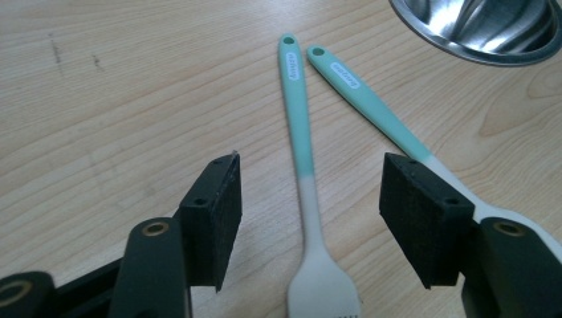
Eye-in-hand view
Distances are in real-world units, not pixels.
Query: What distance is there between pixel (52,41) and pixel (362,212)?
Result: roughly 8.8 inches
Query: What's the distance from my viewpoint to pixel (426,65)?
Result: Maybe 7.9 inches.
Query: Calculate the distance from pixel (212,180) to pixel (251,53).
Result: I'd say 5.4 inches.
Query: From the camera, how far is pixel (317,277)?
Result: About 5.0 inches from the camera.
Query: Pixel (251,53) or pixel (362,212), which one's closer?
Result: That would be pixel (362,212).
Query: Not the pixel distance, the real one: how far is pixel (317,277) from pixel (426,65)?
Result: Straight line: 6.5 inches.
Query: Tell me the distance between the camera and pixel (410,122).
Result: It's about 7.0 inches away.
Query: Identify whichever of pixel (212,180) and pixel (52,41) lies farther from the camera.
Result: That's pixel (52,41).
